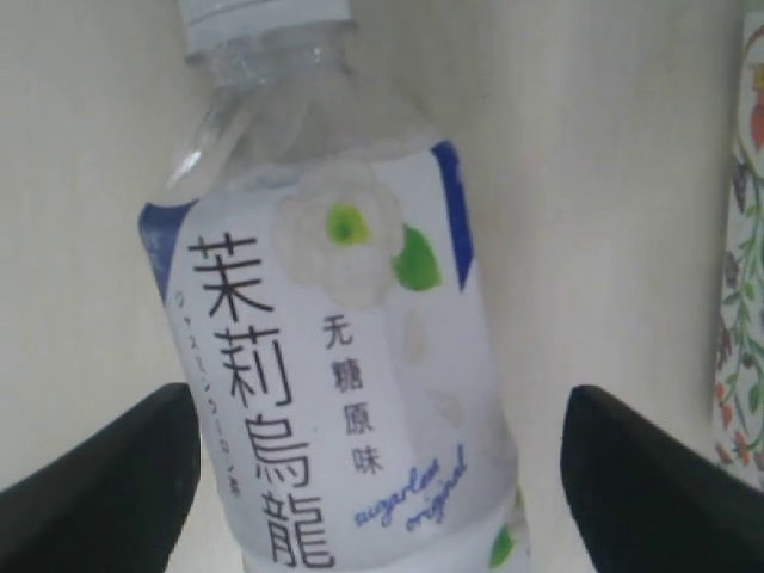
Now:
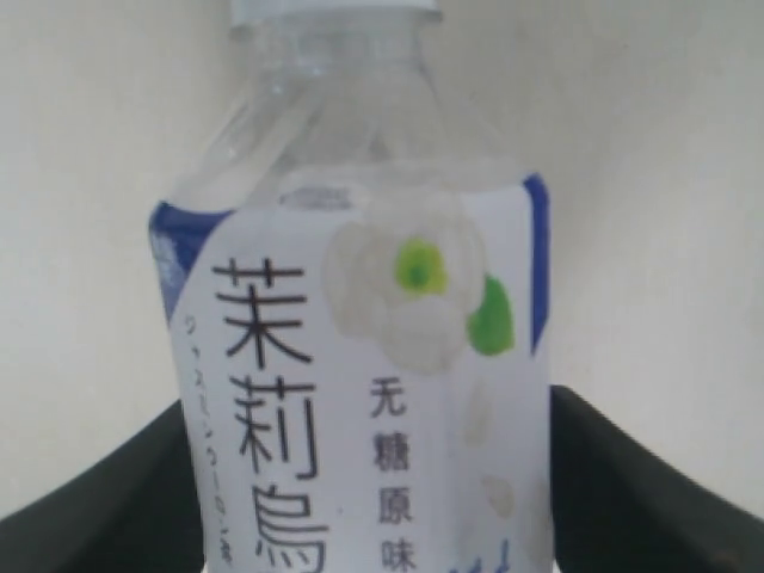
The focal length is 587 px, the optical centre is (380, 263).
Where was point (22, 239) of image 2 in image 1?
out of view
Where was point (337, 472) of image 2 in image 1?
moved
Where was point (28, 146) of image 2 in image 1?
out of view
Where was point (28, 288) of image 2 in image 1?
out of view
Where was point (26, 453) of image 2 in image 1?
out of view
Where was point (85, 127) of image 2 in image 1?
out of view
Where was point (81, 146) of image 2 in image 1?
out of view
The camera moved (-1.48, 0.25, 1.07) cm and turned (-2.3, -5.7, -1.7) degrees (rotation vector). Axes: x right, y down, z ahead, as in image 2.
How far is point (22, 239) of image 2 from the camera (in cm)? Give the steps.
In image 1: out of view, so can't triangulate
Depth ≈ 15.5 cm
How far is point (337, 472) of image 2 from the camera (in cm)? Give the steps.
In image 1: it moved, so can't triangulate
Depth ≈ 7.2 cm
